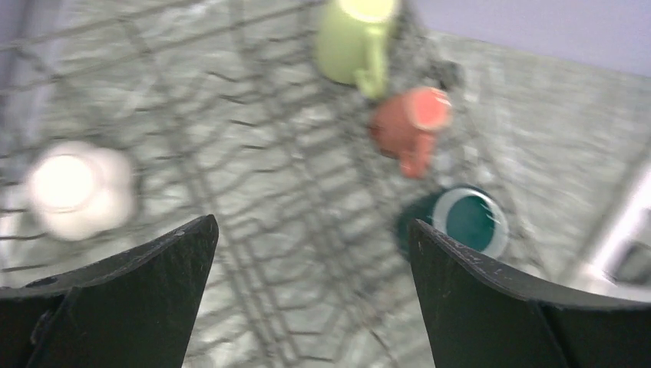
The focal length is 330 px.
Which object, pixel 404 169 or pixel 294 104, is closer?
pixel 404 169

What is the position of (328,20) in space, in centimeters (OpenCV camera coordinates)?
(0.4, -16.8, 33.4)

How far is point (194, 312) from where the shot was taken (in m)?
0.125

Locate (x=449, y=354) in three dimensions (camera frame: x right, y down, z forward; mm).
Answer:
(37, 51, 99)

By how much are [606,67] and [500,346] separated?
0.625 metres

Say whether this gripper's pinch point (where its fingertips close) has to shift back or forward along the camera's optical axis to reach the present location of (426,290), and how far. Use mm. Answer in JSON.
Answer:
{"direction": "back", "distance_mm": 29}

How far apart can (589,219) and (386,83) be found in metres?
0.341

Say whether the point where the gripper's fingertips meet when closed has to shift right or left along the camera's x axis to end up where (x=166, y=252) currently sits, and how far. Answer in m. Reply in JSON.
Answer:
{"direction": "left", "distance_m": 0.043}

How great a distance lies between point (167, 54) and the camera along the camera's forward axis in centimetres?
38.2

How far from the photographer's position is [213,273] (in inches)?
13.86

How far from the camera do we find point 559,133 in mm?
470

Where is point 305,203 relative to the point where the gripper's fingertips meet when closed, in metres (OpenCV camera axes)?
(-0.016, 0.003, 0.235)

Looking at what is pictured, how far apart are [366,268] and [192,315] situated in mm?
285

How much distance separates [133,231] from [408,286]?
31.2cm

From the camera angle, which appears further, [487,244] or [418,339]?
[418,339]

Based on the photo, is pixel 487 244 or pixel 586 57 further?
pixel 586 57

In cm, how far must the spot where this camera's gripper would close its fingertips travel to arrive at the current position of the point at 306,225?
23.4

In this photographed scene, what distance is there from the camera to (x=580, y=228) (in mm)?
452

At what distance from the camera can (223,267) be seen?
35.5 cm

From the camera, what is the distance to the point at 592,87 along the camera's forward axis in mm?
494

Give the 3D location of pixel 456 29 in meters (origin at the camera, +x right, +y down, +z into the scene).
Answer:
(0.182, -0.216, 0.453)

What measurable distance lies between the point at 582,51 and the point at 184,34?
546 millimetres

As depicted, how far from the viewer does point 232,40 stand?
1.310 feet

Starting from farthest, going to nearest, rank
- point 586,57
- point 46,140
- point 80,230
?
1. point 586,57
2. point 46,140
3. point 80,230

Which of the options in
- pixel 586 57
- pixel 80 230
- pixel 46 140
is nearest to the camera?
pixel 80 230

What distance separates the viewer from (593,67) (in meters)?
0.501

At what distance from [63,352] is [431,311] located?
0.102 meters
